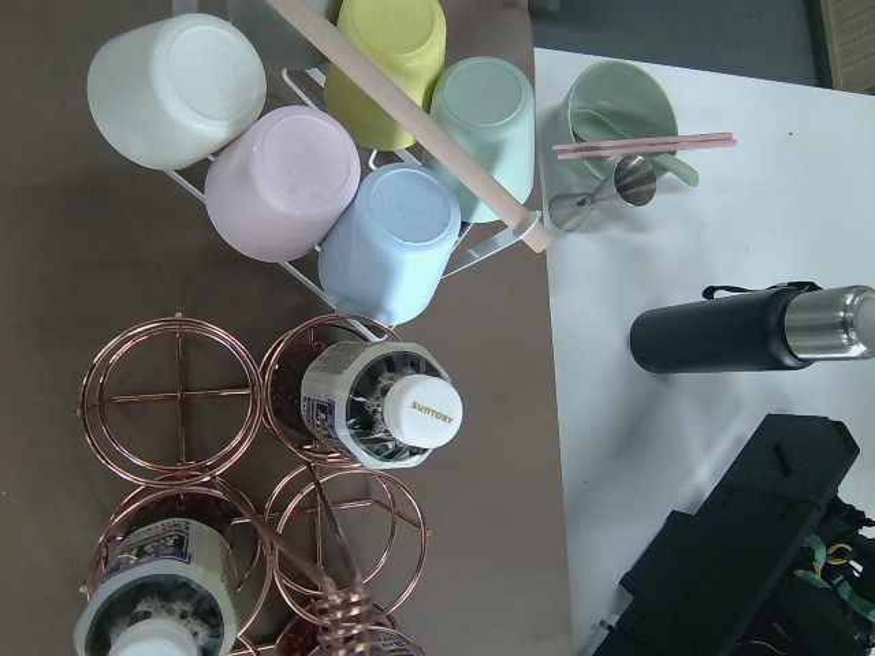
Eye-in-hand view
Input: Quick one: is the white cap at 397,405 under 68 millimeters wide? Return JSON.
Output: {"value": true}
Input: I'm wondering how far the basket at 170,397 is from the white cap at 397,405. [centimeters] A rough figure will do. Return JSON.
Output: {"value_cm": 23}
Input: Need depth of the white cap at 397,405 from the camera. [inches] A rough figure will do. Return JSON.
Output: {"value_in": 10}
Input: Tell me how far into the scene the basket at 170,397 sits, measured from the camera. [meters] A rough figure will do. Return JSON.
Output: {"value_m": 0.43}
